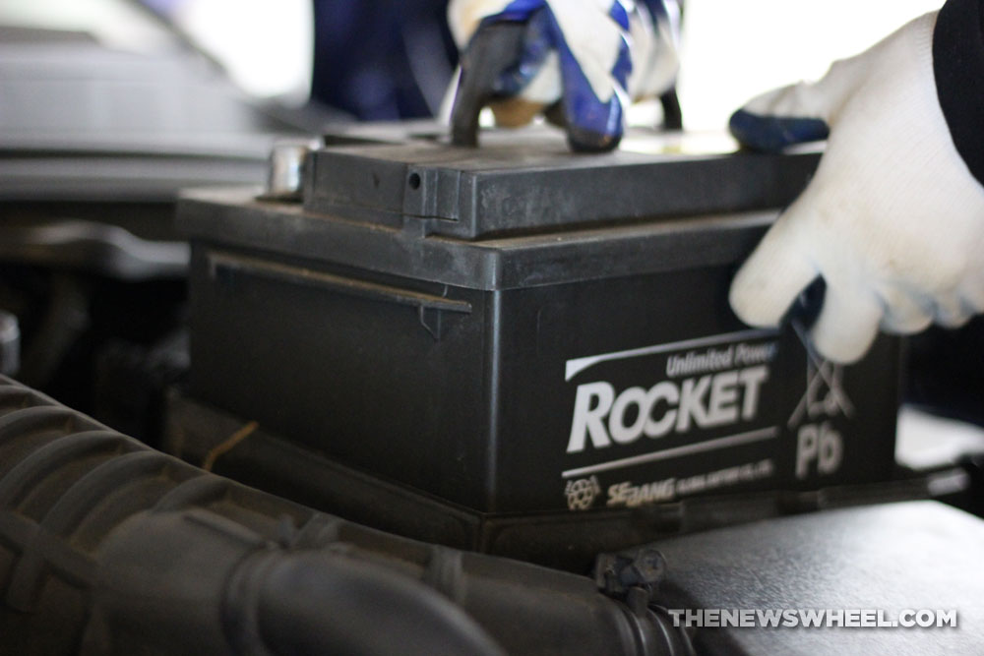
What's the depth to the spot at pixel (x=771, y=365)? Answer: 70.9 cm.
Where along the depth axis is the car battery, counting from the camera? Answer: 62.2 cm.
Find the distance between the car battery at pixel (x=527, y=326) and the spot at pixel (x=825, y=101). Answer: 18.6 cm.
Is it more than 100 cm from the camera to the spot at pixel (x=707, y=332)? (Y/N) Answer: N.
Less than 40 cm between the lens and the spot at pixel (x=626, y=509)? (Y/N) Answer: N.
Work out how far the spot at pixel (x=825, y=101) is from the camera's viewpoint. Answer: 71.0 cm.
